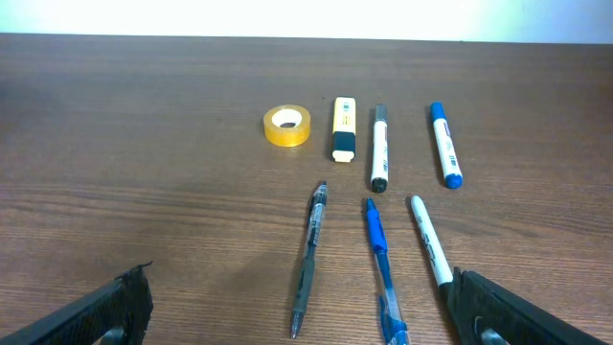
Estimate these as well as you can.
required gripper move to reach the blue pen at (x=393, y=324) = 2.3 inches right, 4.2 inches down, 2.9 inches forward.
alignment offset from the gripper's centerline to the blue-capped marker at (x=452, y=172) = 5.6 inches right, 2.1 inches down.
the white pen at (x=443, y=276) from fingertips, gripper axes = 4.0 inches right, 3.7 inches down, 4.1 inches forward.
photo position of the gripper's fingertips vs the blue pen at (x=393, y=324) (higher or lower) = Higher.
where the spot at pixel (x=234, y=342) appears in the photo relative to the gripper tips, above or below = Below.
